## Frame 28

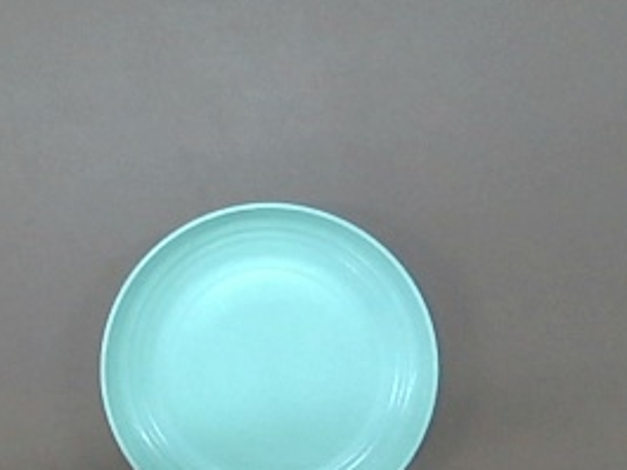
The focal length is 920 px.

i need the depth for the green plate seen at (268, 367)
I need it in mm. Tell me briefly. It's roughly 553 millimetres from the lens.
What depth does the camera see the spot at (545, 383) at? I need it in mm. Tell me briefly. Somewhere near 572 millimetres.
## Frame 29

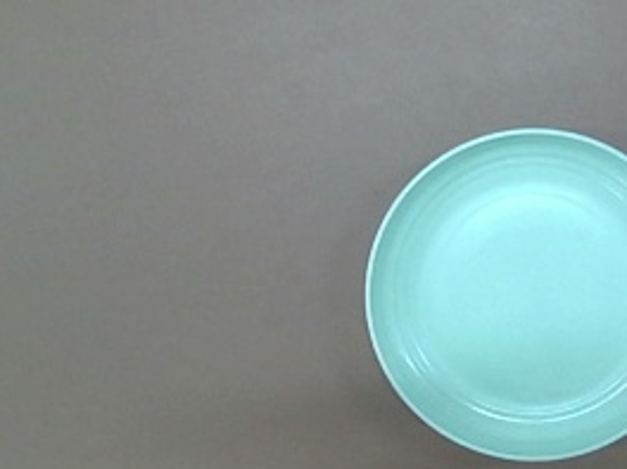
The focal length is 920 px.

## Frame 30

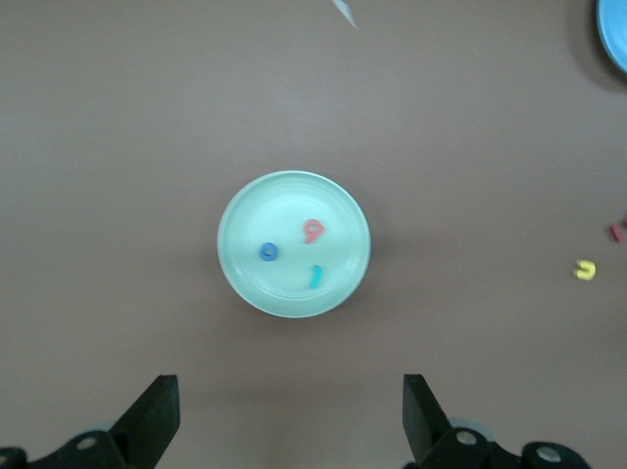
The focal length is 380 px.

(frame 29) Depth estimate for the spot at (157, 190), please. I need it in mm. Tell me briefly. 591 millimetres or so.
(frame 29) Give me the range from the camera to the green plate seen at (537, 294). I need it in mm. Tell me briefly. The depth is 544 millimetres.
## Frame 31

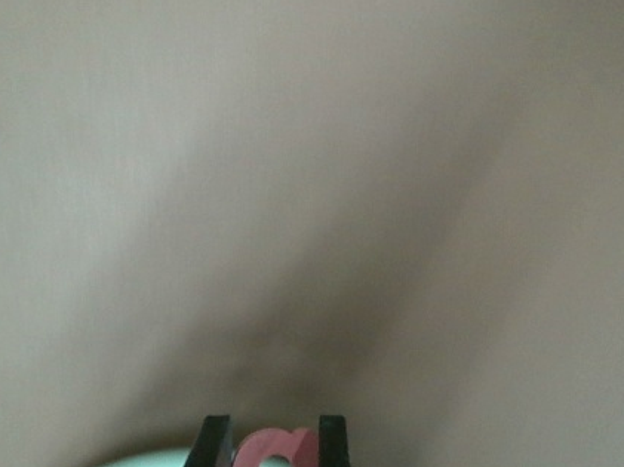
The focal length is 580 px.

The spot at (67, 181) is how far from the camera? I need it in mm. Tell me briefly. The spot at (67, 181) sits about 239 millimetres away.
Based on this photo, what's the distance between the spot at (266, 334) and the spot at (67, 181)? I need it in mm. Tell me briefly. 107 millimetres or so.
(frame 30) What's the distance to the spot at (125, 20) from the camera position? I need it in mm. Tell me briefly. Estimated at 467 millimetres.
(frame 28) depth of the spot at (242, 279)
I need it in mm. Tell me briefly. The depth is 551 millimetres.
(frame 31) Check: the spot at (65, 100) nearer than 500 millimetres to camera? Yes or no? Yes.
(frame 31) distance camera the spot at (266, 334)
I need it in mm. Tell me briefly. Roughly 255 millimetres.
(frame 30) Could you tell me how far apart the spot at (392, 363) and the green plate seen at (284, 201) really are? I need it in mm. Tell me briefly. It comes to 284 millimetres.
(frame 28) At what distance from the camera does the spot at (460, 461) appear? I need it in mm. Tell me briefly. Close to 567 millimetres.
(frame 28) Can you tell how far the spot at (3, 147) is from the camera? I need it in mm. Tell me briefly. 544 millimetres, roughly.
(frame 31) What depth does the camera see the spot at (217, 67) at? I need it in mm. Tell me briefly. 248 millimetres or so.
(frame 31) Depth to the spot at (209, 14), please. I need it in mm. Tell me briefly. I'd estimate 247 millimetres.
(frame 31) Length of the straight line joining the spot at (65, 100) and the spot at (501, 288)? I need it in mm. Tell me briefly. Looks like 213 millimetres.
